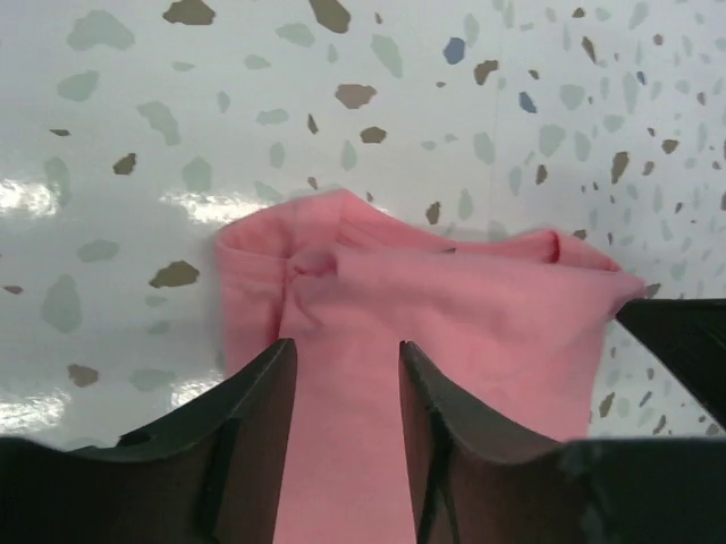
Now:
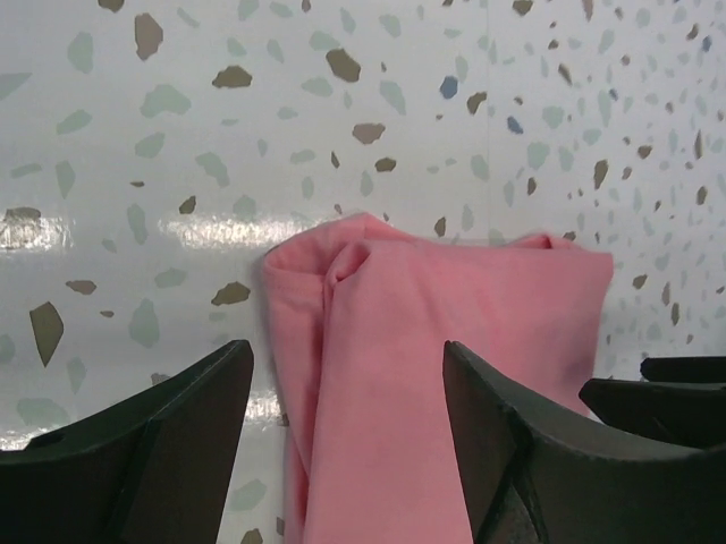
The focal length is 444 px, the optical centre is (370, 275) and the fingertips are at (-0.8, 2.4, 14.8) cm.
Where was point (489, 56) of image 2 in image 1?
[504, 18]
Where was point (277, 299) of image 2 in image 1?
[231, 285]
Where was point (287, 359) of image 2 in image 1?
[238, 354]
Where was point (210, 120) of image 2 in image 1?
[159, 62]
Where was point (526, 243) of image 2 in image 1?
[531, 240]
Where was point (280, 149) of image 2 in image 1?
[246, 105]
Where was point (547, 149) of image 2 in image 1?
[562, 133]
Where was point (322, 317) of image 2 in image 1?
[281, 310]
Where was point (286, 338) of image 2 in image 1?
[239, 330]
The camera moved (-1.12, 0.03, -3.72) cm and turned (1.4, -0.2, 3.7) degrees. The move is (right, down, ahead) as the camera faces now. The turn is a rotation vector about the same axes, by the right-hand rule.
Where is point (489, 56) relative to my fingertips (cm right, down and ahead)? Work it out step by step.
In image 1: (504, 18)
Lens distortion: small
With the camera's turn undone = (504, 18) rotated by (-1.4, 0.2, -3.7) degrees = (488, 24)
Parallax in y = 24 - 56 = -32 px
Pixels from centre = 24 - 275 = -251 px
Depth = (focal length * move down - pixels from centre * move ahead) / parallax = (444 * 0.03 - (-251) * (-3.72)) / (-32) = (13.32 - 933.72) / (-32) = -920.4 / (-32) = 28.8 cm
Right of the camera: about 7.8 cm
Down from the camera: about -14.4 cm
From the fingertips = (right, down, depth) - fingertips = (7.8, -14.4, 28.8) - (-0.8, 2.4, 14.8) = (8.6, -16.8, 14.0) cm
Between the fingers? no
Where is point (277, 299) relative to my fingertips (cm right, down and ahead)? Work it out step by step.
In image 1: (231, 285)
Lens distortion: small
With the camera's turn undone = (231, 285) rotated by (-1.4, 0.2, -3.7) degrees = (234, 305)
Parallax in x = 234 - 277 = -43 px
Pixels from centre = 234 - 370 = -136 px
Depth = (focal length * move right - pixels from centre * move ahead) / parallax = (444 * (-1.12) - (-136) * (-3.72)) / (-43) = (-497.28 - 505.92) / (-43) = -1003.2 / (-43) = 23.3 cm
Right of the camera = (x - centre x) * depth / focal length = (277 - 370) * 23.3 / 444 = -4.9 cm
Down from the camera = (y - centre y) * depth / focal length = (299 - 275) * 23.3 / 444 = 1.3 cm
From the fingertips = (right, down, depth) - fingertips = (-4.9, 1.3, 23.3) - (-0.8, 2.4, 14.8) = (-4.1, -1.1, 8.5) cm
Between the fingers? no
